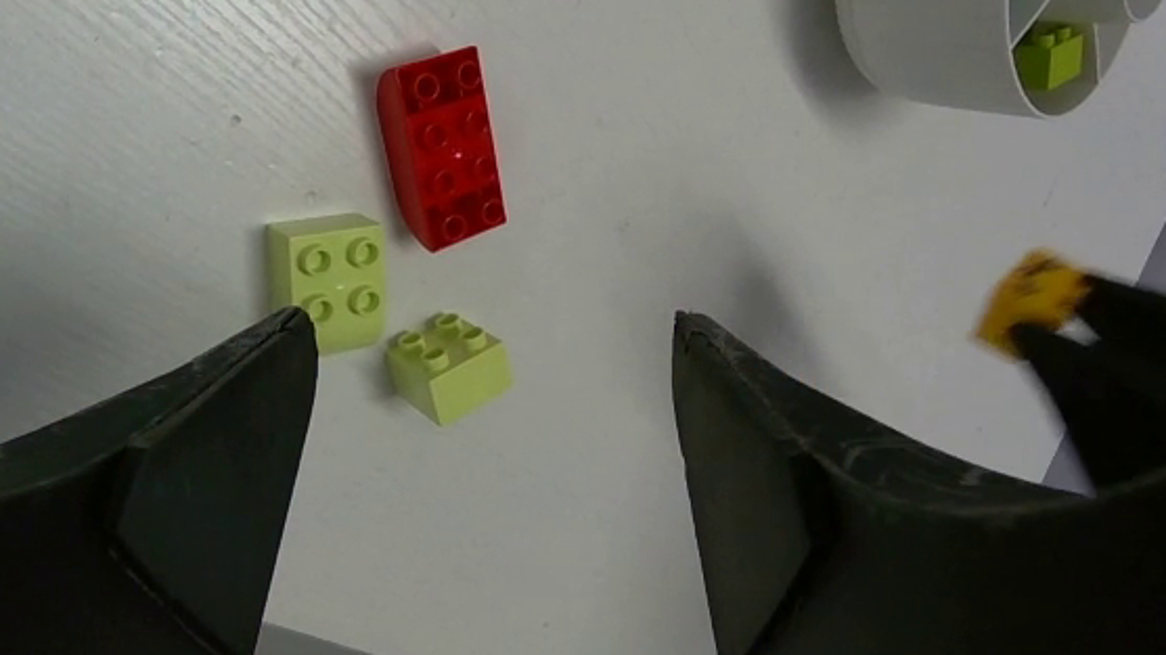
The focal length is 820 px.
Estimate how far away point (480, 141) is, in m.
0.276
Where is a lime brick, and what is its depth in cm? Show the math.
Location: (323, 260)
Endpoints: (324, 217), (331, 353)
Size in the image = sqrt((331 - 324)^2 + (353 - 217)^2) = 136 px
Physical size ≈ 4.4 cm
Distance = focal length * physical size / size in the image = 820 * 4.4 / 136 = 26.5 cm
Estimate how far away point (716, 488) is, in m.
0.116
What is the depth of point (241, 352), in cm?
11.7
